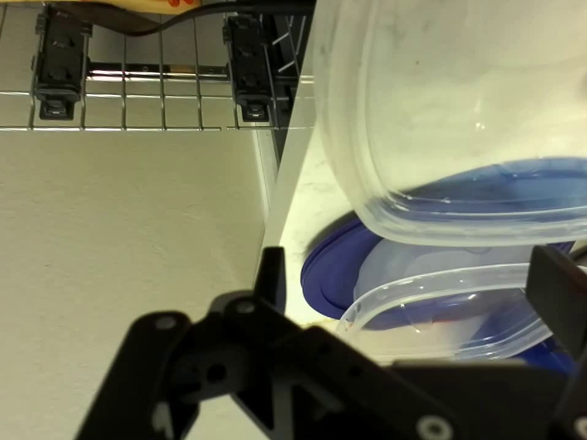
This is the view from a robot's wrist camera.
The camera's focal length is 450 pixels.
> the depth at the blue lid at (x=332, y=268)?
33.7 cm
> Determine the distance from point (x=120, y=265) to point (x=44, y=110).
19.4 cm
> How far back from the lens is point (x=206, y=265)?
59.0 cm
> What's the 3D distance the blue lid at (x=332, y=268) to point (x=459, y=265)?
9.2 cm
> Which one is farther, camera-wise: point (x=44, y=110) or point (x=556, y=381)?
point (x=44, y=110)
